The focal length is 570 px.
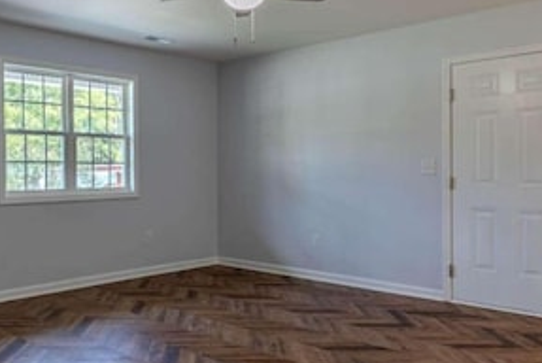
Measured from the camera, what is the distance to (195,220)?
6.46 meters

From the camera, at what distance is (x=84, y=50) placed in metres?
5.31

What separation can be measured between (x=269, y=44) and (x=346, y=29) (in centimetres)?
89

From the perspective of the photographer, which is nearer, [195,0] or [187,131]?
[195,0]

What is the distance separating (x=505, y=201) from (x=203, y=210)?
3.25m

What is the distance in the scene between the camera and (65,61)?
516 cm

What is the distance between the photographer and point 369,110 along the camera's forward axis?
539 cm

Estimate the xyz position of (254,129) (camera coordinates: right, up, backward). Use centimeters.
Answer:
(-21, 58, -631)

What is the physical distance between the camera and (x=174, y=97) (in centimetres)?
618

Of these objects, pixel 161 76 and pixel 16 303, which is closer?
pixel 16 303

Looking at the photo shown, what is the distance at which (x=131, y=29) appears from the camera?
4978mm

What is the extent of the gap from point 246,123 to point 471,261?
2.79 m

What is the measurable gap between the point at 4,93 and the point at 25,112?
0.25 meters

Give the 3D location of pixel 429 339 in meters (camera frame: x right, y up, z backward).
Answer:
(1.03, -1.04, -3.87)

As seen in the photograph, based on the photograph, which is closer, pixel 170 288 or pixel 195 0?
pixel 195 0

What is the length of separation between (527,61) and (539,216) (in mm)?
1174

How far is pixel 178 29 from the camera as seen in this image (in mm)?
4983

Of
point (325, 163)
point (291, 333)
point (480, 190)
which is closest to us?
point (291, 333)

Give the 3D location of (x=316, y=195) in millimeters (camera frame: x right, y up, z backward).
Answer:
(435, -140, -5798)

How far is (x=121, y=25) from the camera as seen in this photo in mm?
4845

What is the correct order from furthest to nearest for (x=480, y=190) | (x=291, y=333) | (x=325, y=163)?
(x=325, y=163) > (x=480, y=190) > (x=291, y=333)

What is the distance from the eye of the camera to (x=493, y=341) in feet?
12.6

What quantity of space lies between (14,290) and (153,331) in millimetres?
1653
